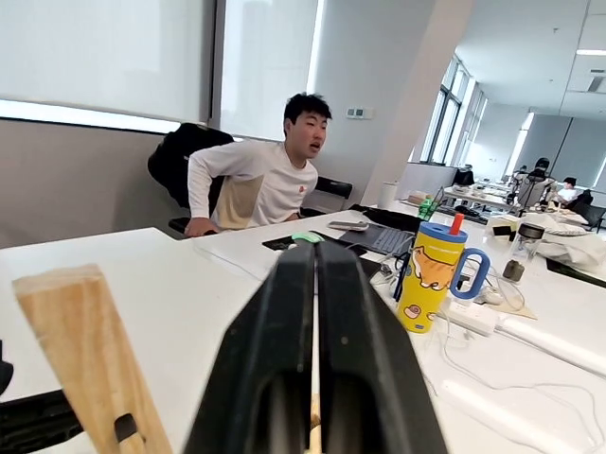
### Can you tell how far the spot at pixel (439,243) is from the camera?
Approximately 48.2cm.

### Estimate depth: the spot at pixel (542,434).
Approximately 35.0cm.

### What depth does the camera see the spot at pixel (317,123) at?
Approximately 108.3cm.

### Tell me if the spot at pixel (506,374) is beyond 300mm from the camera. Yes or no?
Yes.

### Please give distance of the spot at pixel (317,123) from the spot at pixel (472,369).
Approximately 93.0cm.

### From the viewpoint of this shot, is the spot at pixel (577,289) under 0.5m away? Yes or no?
No.

